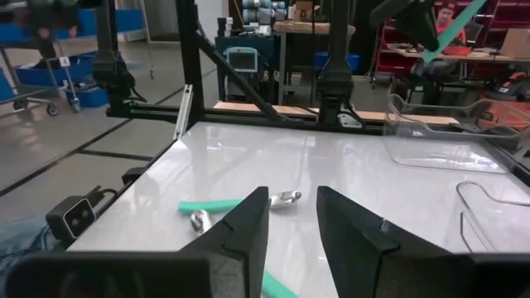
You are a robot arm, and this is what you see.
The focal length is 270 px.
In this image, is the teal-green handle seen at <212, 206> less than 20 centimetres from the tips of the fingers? nope
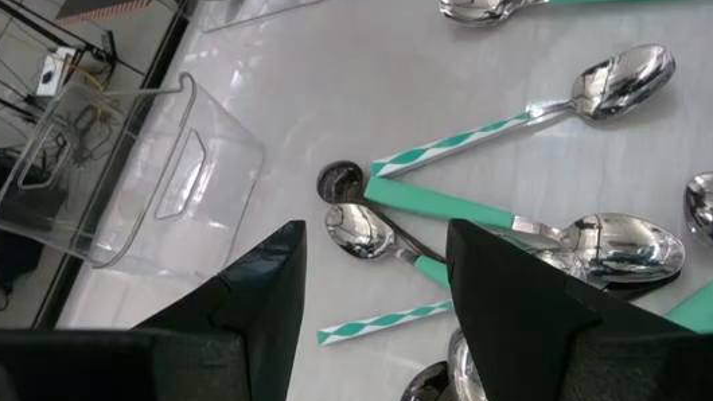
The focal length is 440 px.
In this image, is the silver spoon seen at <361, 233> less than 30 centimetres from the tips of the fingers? yep
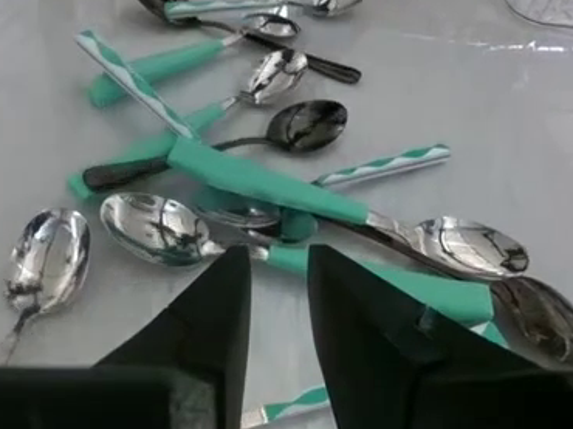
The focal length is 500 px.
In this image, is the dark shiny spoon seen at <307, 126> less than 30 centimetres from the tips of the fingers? yep
